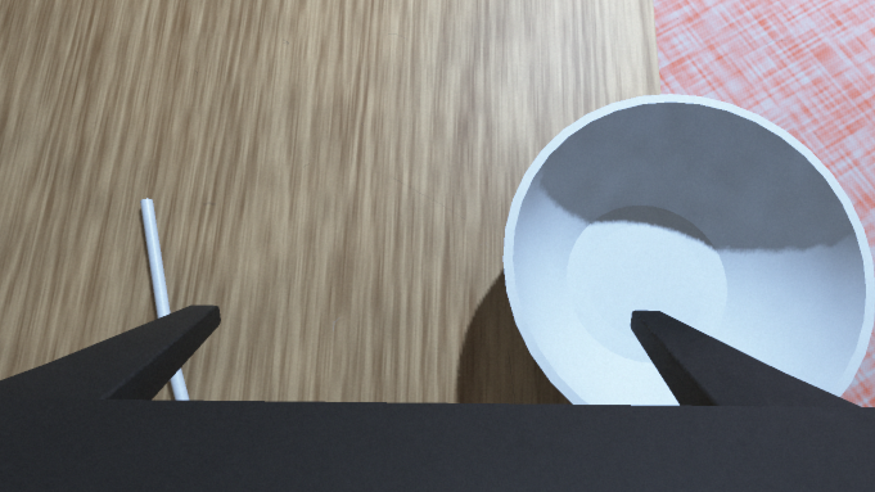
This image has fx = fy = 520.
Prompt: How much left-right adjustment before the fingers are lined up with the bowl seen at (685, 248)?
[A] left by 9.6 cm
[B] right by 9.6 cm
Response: B

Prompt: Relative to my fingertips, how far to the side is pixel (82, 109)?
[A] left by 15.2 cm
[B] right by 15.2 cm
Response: A

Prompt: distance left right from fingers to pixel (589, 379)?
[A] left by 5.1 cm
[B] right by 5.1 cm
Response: B

